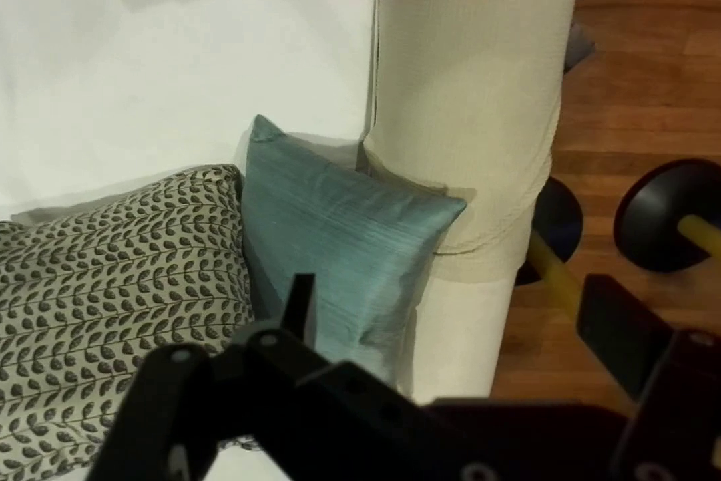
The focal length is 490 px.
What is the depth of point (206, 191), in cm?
77.4
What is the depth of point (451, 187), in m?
0.679
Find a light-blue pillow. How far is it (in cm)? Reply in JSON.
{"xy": [350, 229], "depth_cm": 66.9}
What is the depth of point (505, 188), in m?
0.683
